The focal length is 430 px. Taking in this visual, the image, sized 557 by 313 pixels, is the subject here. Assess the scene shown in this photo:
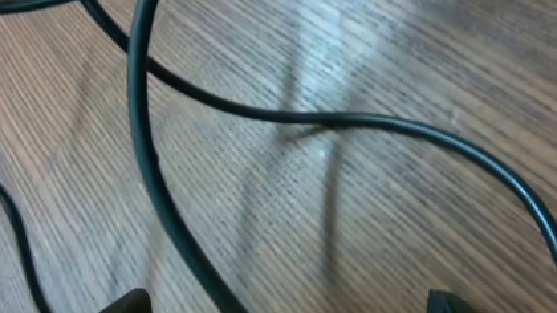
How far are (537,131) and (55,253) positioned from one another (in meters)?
0.170

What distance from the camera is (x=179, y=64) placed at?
0.532 feet

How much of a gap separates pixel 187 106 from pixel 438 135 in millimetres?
87

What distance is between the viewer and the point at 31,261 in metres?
0.175

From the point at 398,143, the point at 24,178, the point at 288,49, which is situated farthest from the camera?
the point at 24,178

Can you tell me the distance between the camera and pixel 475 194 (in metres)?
0.103

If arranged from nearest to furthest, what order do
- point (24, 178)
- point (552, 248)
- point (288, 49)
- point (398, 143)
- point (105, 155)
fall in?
point (552, 248) → point (398, 143) → point (288, 49) → point (105, 155) → point (24, 178)

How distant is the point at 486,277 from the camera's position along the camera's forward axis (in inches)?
3.86

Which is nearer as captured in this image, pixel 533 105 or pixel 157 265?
pixel 533 105

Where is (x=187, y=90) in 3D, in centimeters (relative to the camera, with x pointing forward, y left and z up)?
(15.4, 3.2, 2.3)

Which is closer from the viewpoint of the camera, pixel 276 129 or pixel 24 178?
pixel 276 129

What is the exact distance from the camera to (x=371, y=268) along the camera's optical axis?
0.111 m

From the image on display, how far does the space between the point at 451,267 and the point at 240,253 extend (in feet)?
0.198

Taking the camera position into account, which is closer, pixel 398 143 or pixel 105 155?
pixel 398 143

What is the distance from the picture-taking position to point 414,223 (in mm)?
109

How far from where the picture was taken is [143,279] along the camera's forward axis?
14.6cm

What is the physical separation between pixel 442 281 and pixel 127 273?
0.339 feet

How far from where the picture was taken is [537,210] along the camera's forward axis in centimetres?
9.5

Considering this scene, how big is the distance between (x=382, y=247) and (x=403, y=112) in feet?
0.122

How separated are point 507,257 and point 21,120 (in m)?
0.205

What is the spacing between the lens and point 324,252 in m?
0.118

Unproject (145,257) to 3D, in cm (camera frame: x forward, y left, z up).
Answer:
(14.8, 4.5, -3.4)

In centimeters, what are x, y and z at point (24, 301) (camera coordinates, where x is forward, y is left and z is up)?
(17.1, 9.9, -5.7)
